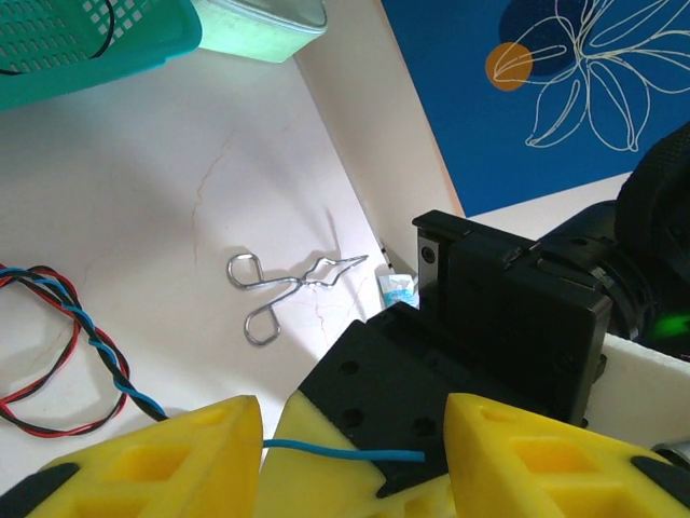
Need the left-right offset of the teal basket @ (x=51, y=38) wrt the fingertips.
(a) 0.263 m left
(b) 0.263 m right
(a)
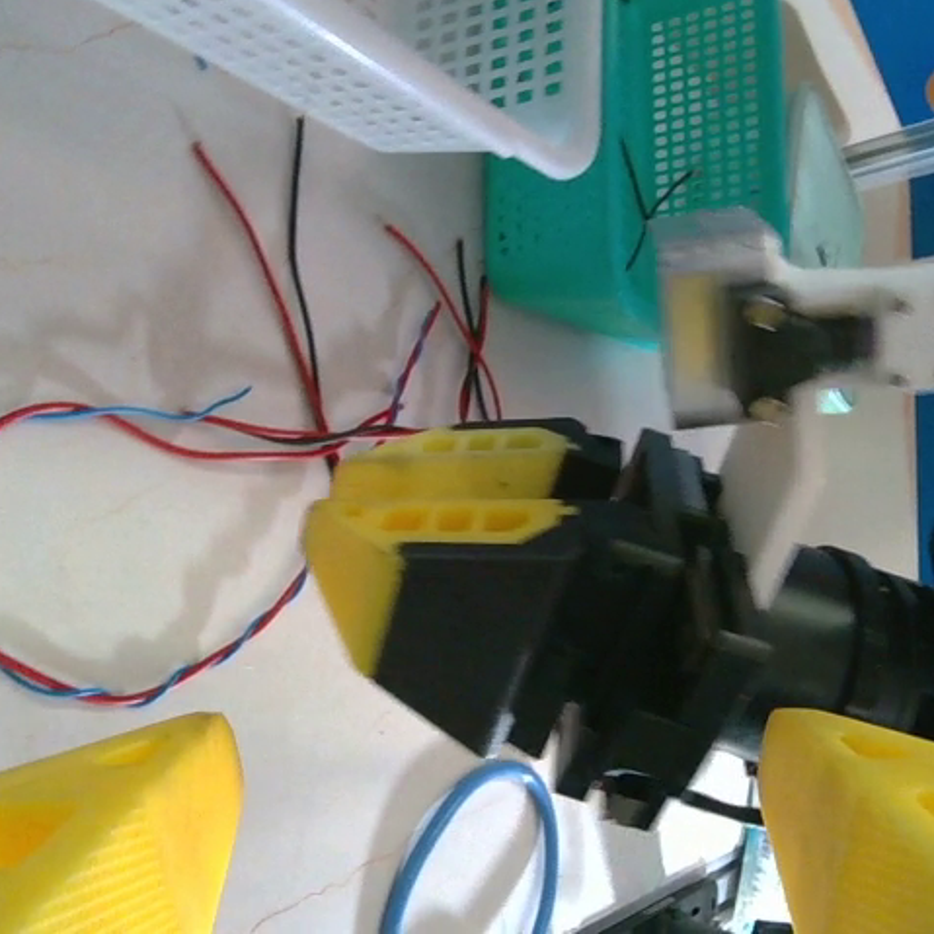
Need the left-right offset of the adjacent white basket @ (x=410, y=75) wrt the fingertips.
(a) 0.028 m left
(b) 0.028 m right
(a)
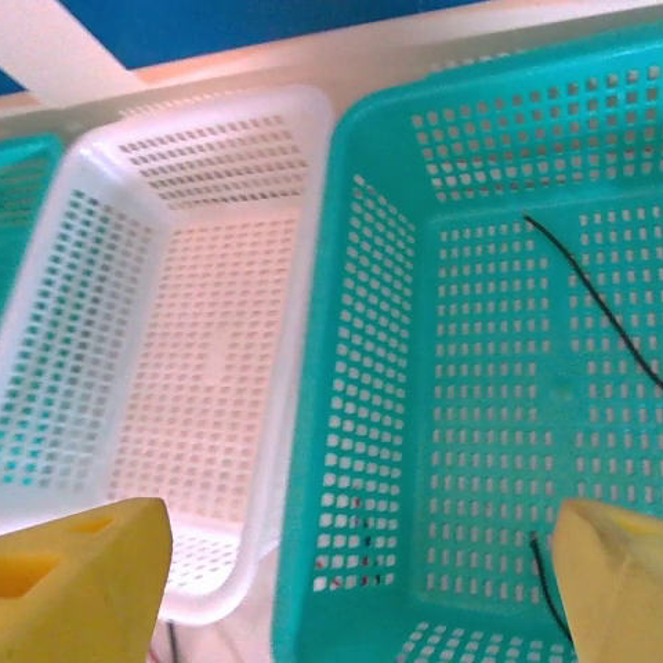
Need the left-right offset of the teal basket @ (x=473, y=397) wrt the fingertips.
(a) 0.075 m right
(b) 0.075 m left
(a)
